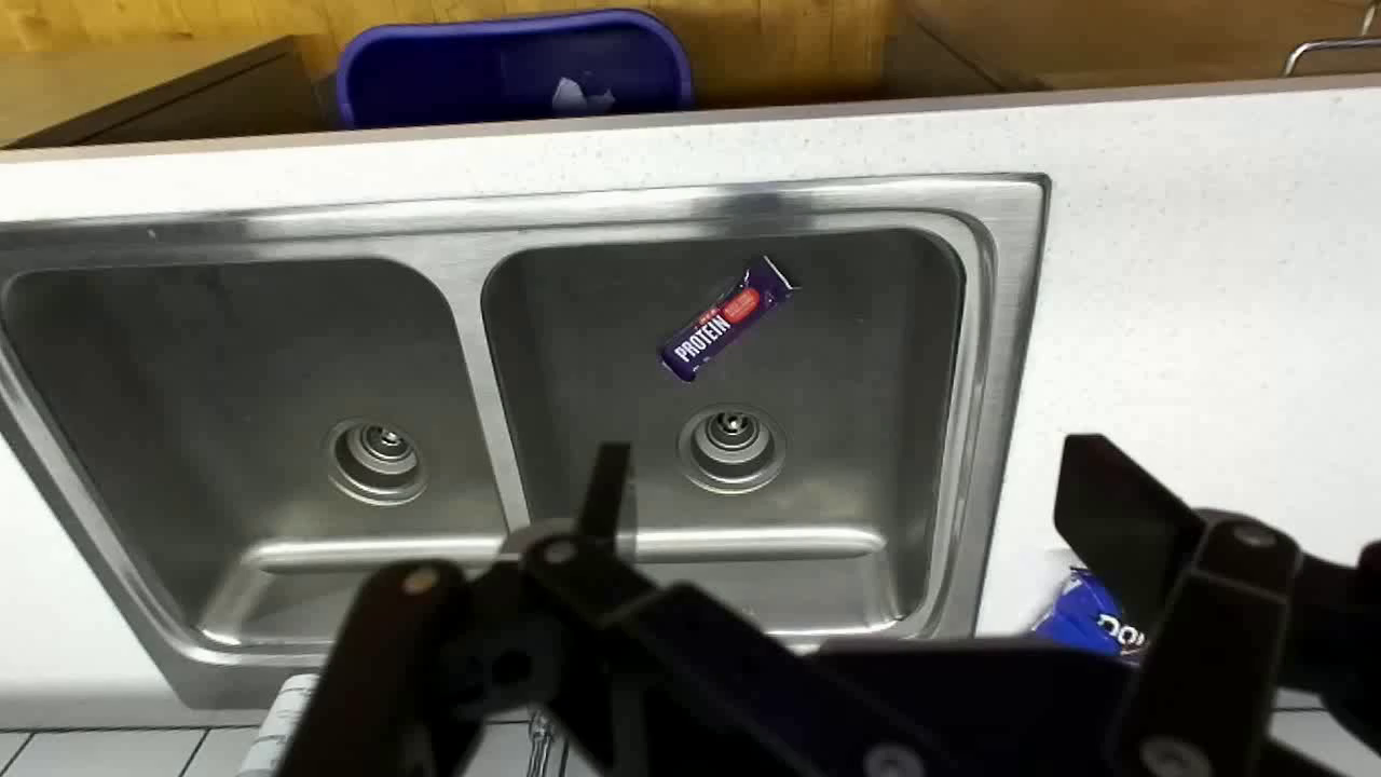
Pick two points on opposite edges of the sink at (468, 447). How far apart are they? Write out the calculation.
Actual size ~ 82.6 cm
Endpoints: (26, 469), (1014, 420)
Size in pixels = sqrt((1014 - 26)**2 + (469 - 420)**2) = 989 px
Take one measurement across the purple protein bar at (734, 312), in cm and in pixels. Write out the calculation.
Actual size ~ 14.2 cm
Endpoints: (672, 371), (780, 270)
Size in pixels = sqrt((780 - 672)**2 + (371 - 270)**2) = 148 px
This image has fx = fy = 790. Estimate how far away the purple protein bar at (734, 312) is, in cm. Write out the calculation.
Distance = focal length * actual size / size in pixels = 790 * 14.2 / 148 = 75.8 cm
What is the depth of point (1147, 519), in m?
0.127
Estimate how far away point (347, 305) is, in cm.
73.3
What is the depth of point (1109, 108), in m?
0.493
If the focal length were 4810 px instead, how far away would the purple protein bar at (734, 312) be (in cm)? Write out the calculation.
Distance = focal length * actual size / size in pixels = 4810 * 14.2 / 148 = 461.5 cm
